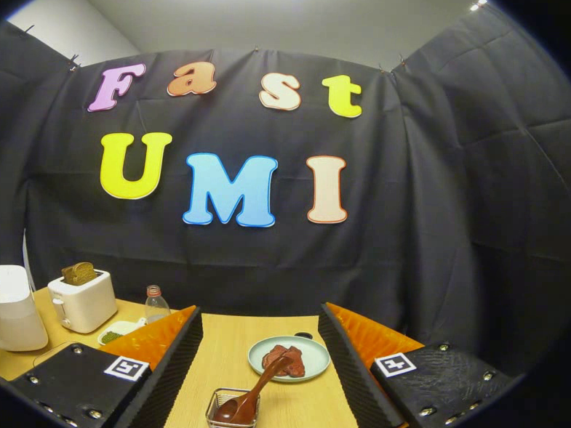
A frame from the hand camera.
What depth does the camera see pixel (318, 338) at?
0.596 m

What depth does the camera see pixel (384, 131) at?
0.983 m

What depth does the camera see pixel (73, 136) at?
0.712 m

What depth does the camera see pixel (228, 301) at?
0.856 m

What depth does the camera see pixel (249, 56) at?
0.899 m

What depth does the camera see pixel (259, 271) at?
0.880 m

